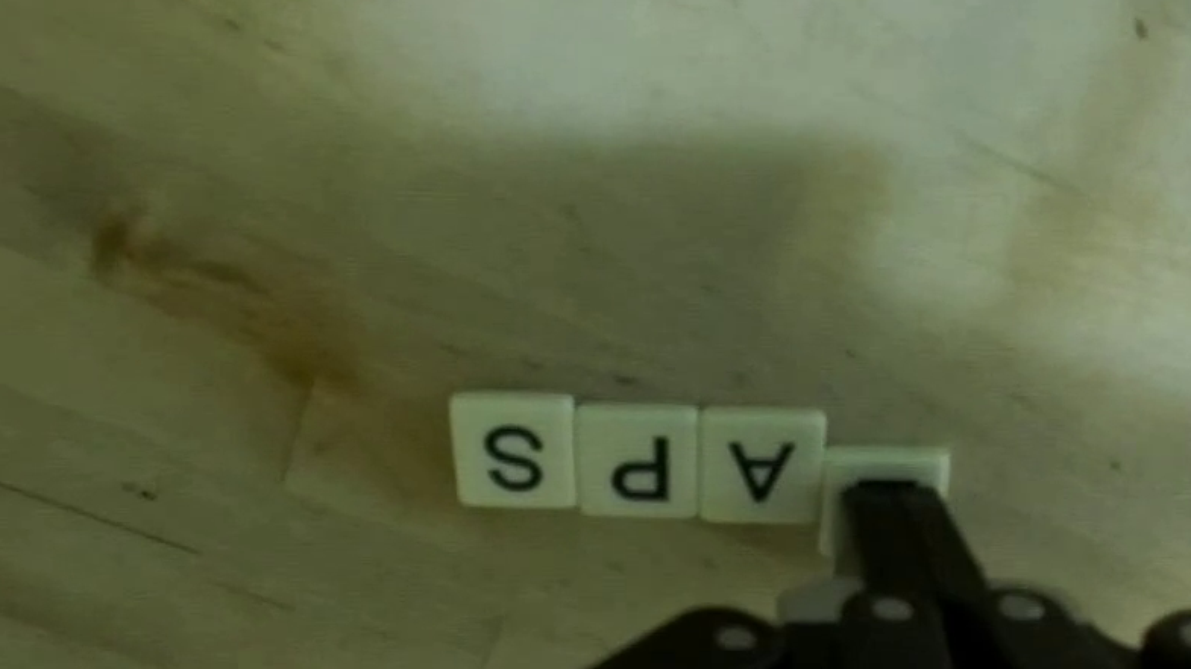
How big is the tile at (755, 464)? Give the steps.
True size ≈ 1.9 cm
Opposite edges: (700, 464), (823, 464)
Size in the image = 823 - 700 = 123 px
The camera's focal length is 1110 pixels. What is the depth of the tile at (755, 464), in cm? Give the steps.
Depth = focal length · true size / size in the image = 1110 · 1.9 / 123 = 17.1 cm
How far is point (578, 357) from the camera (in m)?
0.17
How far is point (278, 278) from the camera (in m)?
0.16
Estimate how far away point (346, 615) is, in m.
0.19
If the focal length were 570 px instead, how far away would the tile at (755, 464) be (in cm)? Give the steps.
Depth = focal length · true size / size in the image = 570 · 1.9 / 123 = 8.8 cm
